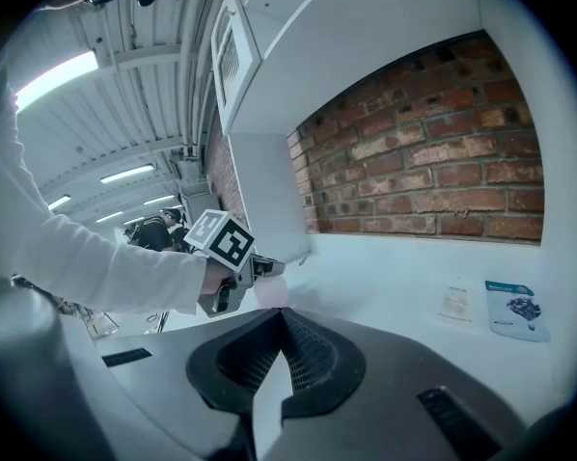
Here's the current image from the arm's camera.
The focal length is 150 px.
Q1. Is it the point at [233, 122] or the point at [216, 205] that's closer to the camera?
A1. the point at [233, 122]

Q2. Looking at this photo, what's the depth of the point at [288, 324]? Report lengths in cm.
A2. 9 cm

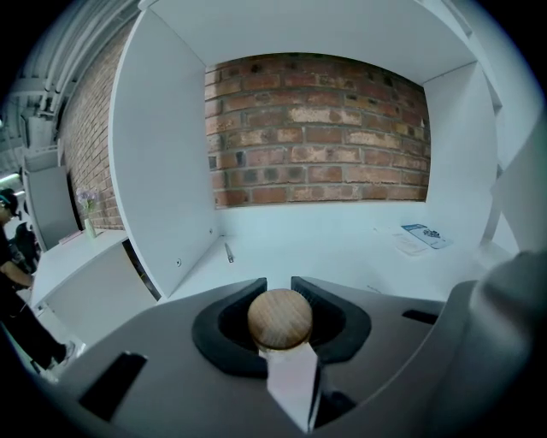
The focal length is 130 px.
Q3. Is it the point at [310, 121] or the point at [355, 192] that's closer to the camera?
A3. the point at [310, 121]

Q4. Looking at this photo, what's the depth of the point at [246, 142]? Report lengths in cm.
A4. 35 cm

